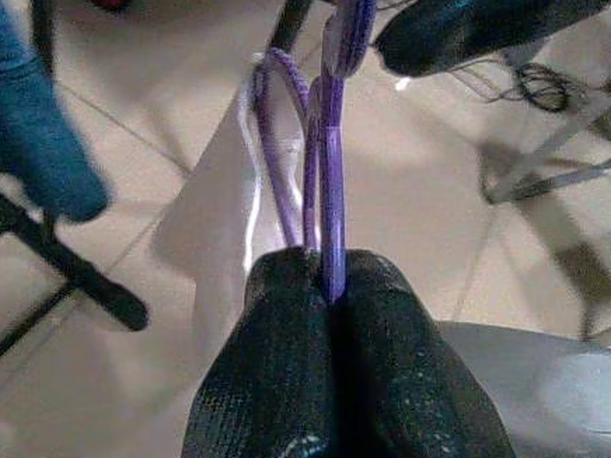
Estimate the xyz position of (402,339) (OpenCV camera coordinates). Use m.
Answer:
(0.011, 0.013, 0.068)

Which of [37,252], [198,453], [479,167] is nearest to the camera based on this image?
[198,453]

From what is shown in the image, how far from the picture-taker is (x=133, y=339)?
794 millimetres

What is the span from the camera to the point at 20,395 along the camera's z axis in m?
0.710

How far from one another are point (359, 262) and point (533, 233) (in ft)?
3.985

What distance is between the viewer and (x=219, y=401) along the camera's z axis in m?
0.062

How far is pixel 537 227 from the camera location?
1.220 metres

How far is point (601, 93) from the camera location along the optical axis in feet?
3.234

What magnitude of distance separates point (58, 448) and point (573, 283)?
38.91 inches

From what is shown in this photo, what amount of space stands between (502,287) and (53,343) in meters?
0.794

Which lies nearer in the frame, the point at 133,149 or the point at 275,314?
the point at 275,314

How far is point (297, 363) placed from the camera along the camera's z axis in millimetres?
63

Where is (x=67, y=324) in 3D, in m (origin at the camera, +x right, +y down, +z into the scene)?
(-0.331, 0.133, 0.770)

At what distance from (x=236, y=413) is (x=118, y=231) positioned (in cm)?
84.2

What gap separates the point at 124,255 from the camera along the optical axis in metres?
0.841

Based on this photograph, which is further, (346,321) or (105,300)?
(105,300)

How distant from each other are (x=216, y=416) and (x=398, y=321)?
0.97 inches

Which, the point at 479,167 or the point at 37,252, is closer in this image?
the point at 37,252

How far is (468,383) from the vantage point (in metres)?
0.066

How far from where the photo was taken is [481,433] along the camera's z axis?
0.198ft

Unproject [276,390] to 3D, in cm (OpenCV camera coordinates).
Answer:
(-0.3, 1.7, 6.0)

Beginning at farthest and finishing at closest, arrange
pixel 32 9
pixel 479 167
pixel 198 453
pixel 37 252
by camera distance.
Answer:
pixel 479 167, pixel 37 252, pixel 32 9, pixel 198 453
